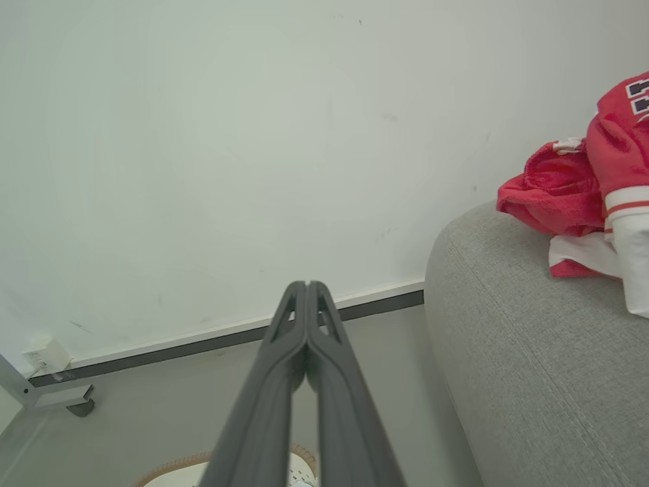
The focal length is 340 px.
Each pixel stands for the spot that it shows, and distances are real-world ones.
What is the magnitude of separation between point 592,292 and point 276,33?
1.860 ft

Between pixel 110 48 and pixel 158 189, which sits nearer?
pixel 110 48

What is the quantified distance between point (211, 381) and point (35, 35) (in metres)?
0.77

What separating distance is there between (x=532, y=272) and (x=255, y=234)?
0.55 m

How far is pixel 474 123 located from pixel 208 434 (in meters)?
0.80

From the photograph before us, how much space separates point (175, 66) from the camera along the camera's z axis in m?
0.58

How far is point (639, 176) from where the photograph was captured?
0.693ft

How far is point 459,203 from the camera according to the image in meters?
0.70

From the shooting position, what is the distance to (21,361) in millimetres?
857

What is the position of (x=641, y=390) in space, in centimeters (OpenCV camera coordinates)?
(18.8, 8.7, 19.0)

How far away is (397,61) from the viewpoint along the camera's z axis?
0.58 meters

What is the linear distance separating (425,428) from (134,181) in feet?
2.38

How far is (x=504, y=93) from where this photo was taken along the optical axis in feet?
1.99

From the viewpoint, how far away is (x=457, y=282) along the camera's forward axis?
37.6 centimetres

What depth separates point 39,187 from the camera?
2.204 feet

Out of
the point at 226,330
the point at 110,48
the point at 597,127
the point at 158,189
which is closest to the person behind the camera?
the point at 597,127

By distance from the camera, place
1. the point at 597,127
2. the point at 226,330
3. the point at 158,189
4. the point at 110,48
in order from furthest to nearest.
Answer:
the point at 226,330 > the point at 158,189 > the point at 110,48 > the point at 597,127

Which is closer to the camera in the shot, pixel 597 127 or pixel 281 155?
pixel 597 127

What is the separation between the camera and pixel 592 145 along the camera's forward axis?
0.840 feet

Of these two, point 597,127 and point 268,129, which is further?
point 268,129

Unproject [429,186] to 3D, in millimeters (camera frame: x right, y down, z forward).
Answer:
(204, -112, 680)

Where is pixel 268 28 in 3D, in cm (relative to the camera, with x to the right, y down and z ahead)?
(-9.4, -35.0, 55.8)

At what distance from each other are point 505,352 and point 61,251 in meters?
0.91
